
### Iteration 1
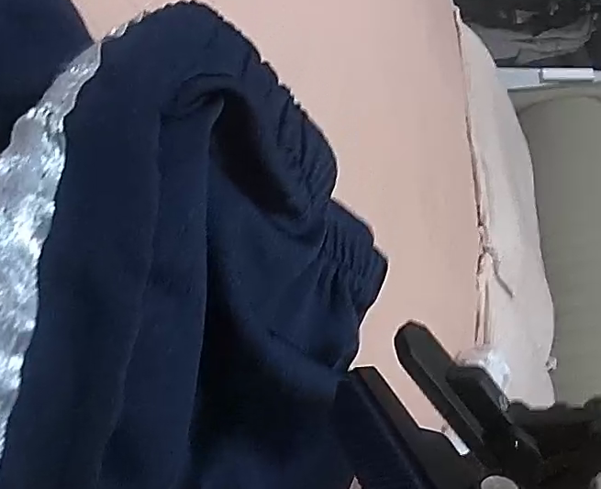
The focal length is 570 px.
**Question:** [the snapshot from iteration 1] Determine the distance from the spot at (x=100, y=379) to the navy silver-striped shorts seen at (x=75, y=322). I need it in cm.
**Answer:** About 1 cm.


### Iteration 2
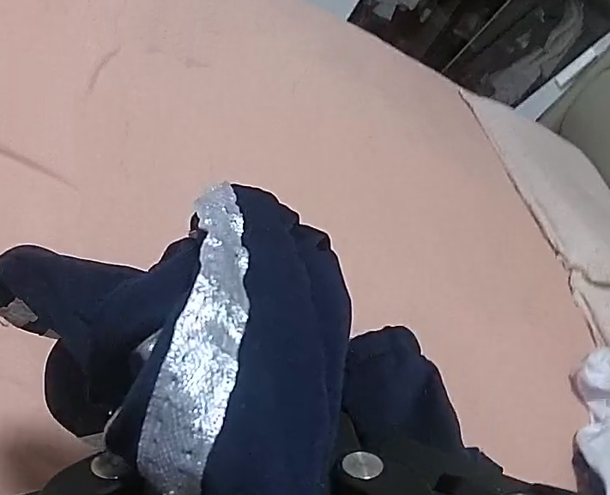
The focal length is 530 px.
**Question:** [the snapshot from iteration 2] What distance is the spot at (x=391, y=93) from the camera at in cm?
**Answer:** 97 cm.

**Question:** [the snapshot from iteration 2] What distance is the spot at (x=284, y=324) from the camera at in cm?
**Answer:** Its depth is about 9 cm.

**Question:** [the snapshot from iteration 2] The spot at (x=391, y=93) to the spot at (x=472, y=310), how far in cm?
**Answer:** 54 cm or so.

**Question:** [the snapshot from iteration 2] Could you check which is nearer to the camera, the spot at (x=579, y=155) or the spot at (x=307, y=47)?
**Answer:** The spot at (x=307, y=47), by the look of it.

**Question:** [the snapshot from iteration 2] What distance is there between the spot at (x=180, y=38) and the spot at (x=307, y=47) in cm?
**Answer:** ~31 cm

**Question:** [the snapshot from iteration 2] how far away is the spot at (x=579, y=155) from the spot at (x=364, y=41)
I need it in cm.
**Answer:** I'd say 68 cm.

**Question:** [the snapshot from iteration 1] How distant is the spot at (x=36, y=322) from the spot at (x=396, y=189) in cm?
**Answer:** About 40 cm.

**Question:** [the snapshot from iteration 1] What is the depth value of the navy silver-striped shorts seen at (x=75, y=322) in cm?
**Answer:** Around 9 cm.

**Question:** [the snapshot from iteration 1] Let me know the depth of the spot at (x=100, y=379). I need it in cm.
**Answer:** I'd say 10 cm.

